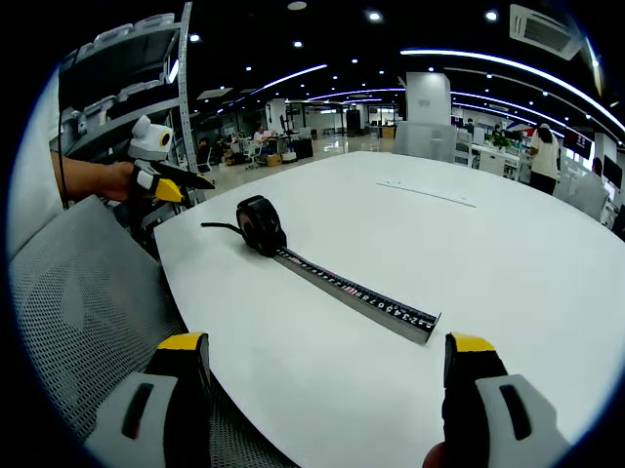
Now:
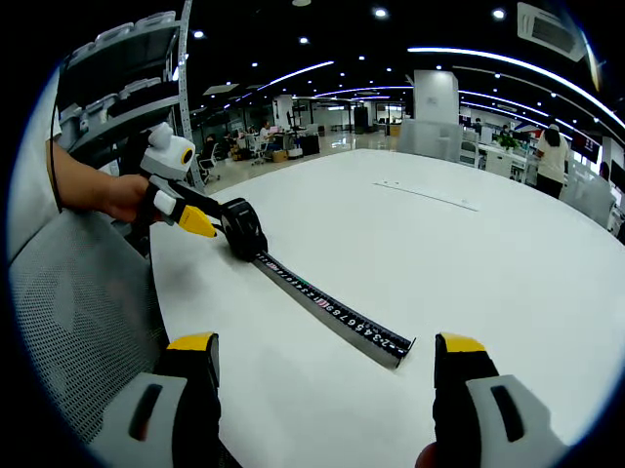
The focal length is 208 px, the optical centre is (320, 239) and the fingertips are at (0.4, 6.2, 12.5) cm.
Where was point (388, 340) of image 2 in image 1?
[416, 318]
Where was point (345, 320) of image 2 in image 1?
[374, 303]
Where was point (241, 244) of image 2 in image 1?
[261, 240]
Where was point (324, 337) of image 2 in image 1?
[353, 322]
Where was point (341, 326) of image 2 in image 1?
[371, 309]
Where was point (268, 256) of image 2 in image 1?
[288, 251]
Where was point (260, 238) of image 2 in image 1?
[279, 234]
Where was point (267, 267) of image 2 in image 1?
[289, 261]
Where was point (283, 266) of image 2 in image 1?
[305, 260]
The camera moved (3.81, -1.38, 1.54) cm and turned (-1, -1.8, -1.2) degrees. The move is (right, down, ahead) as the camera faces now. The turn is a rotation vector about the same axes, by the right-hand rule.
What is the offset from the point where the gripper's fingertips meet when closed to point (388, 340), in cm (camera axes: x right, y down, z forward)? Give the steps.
Same point in image 1: (416, 318)
Lens distortion: too large to triangulate
Estimated depth ~ 16.3 cm
Right of the camera ~ 6.0 cm
Down from the camera ~ 9.1 cm
Offset = (right, down, depth) - fingertips = (6.0, 9.1, 16.3) - (0.4, 6.2, 12.5) = (5.6, 2.9, 3.8) cm
Would closing now pinch that exact spot? no
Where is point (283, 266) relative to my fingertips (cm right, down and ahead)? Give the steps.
Same point in image 1: (305, 260)
Lens distortion: small
Without the rotation = (305, 260) rotated by (1, 1.8, 1.2) degrees = (311, 256)
Parallax in x = 311 - 283 = 28 px
Pixels from centre = 311 - 320 = -9 px
Depth = (focal length * move right - pixels from centre * move ahead) / parallax = (208 * 3.81 - (-9) * 1.54) / 28 = (792.48 - (-13.86)) / 28 = 806.34 / 28 = 28.8 cm
Right of the camera = (x - centre x) * depth / focal length = (283 - 320) * 28.8 / 208 = -5.1 cm
Down from the camera = (y - centre y) * depth / focal length = (266 - 239) * 28.8 / 208 = 3.7 cm
Offset = (right, down, depth) - fingertips = (-5.1, 3.7, 28.8) - (0.4, 6.2, 12.5) = (-5.5, -2.5, 16.3) cm
Would closing now pinch that exact spot? no
